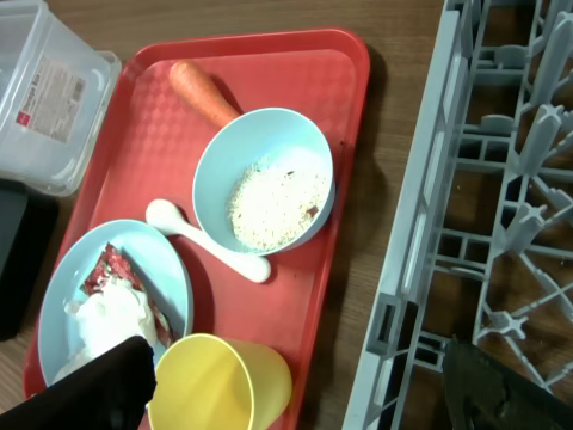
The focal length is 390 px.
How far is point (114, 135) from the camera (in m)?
0.442
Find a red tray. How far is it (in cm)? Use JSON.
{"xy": [299, 71], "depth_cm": 36.6}
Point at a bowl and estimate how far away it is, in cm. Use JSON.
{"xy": [272, 136], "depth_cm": 33.1}
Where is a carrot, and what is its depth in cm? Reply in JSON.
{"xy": [193, 85], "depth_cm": 37.0}
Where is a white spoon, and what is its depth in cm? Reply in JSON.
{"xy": [248, 264], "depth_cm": 32.0}
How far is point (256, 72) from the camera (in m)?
0.386
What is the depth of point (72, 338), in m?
0.388
